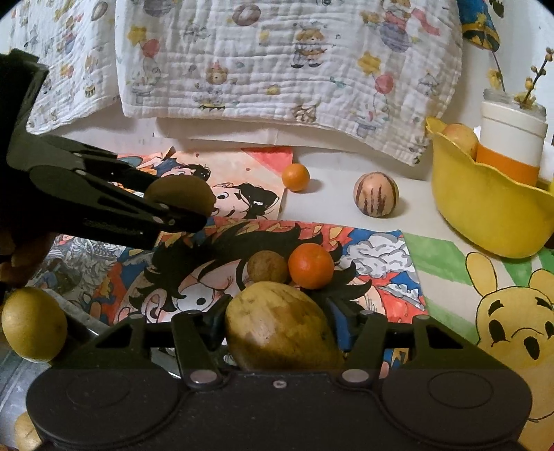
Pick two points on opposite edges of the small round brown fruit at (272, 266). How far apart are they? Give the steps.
Physical size: about 3.0 cm
Edge pixels: (247, 265), (287, 267)
Size in pixels = sqrt((287 - 247)^2 + (267 - 265)^2) = 40 px
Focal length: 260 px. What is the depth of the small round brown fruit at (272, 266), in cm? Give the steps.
Depth = focal length * physical size / size in pixels = 260 * 3.0 / 40 = 19.5 cm
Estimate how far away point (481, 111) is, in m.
0.185
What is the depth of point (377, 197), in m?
0.250
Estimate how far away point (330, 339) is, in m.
0.104
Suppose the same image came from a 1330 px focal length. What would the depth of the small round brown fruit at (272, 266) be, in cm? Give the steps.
Depth = focal length * physical size / size in pixels = 1330 * 3.0 / 40 = 99.8 cm
